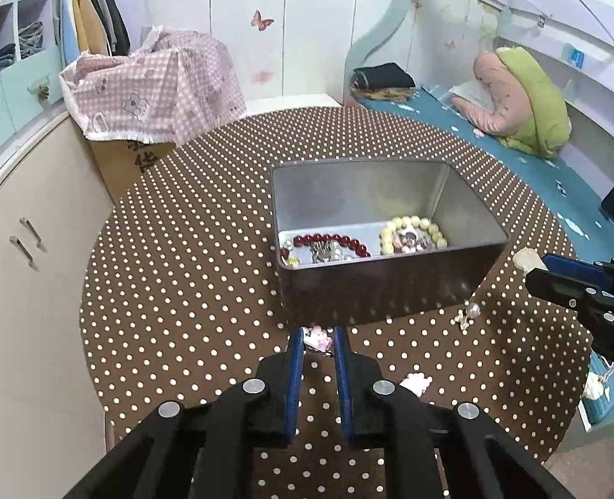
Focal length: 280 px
<question>nearer the camera? the brown dotted round table near (x=185, y=251) or the spot at pixel (x=454, y=330)
Format: JSON</question>
<answer>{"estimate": "spot at pixel (x=454, y=330)"}</answer>
<question>nearer the camera? the grey metal tin near (x=391, y=274) or the pearl earring near (x=467, y=314)
Format: JSON</question>
<answer>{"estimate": "grey metal tin"}</answer>
<question>nearer the camera? the spot at pixel (x=363, y=252) or the spot at pixel (x=520, y=174)
Format: JSON</question>
<answer>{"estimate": "spot at pixel (x=363, y=252)"}</answer>
<question>nearer the camera? the spot at pixel (x=465, y=71) or the spot at pixel (x=331, y=217)
Format: JSON</question>
<answer>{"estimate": "spot at pixel (x=331, y=217)"}</answer>
<question>Work out how far the spot at pixel (x=547, y=212) is from the camera's viewpoint. Use mm. Format: JSON</question>
<answer>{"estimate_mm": 277}</answer>
<question>Tell me the distance from the viewpoint to the spot at pixel (x=543, y=217). Use mm. Format: JSON</question>
<answer>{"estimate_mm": 268}</answer>
<question>Q: distance between the pearl earring near (x=467, y=314) and the brown dotted round table near (x=185, y=251) in mm? Format: JSON</question>
<answer>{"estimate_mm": 239}</answer>
